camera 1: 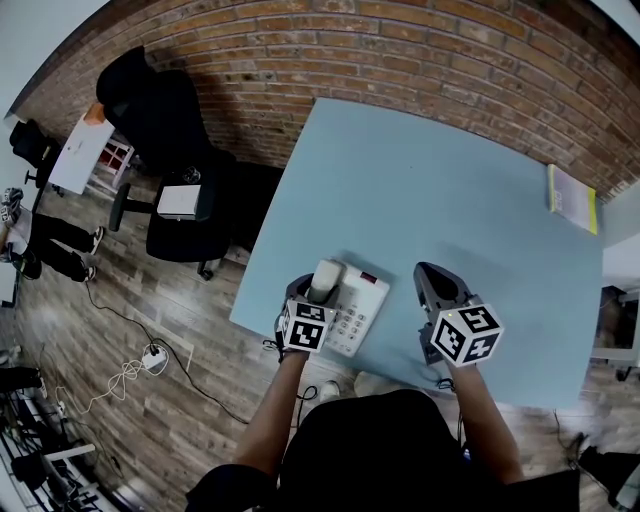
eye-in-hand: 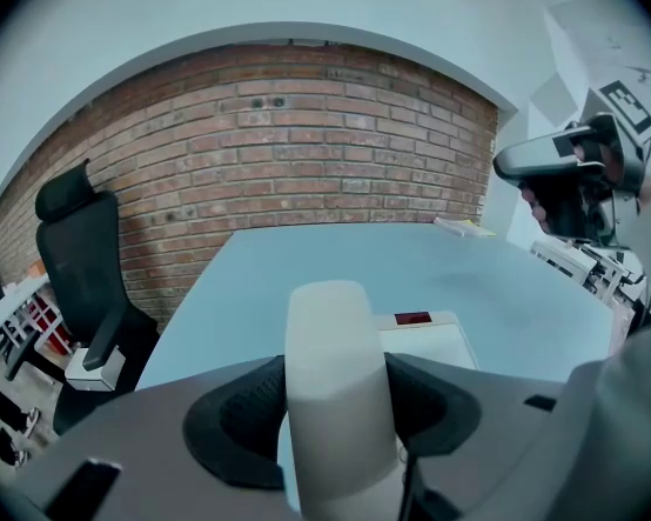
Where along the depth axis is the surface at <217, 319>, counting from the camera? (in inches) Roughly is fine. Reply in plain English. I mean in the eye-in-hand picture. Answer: About 10in from the camera.
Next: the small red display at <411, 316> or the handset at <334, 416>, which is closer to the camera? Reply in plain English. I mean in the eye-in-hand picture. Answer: It's the handset.
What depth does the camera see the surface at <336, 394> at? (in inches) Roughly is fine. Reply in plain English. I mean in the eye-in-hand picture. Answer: 3in, roughly.
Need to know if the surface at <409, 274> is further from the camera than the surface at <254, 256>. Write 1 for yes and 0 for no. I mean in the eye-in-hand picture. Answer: 0
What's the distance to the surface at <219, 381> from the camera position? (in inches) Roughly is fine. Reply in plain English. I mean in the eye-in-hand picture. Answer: Roughly 2in from the viewpoint.
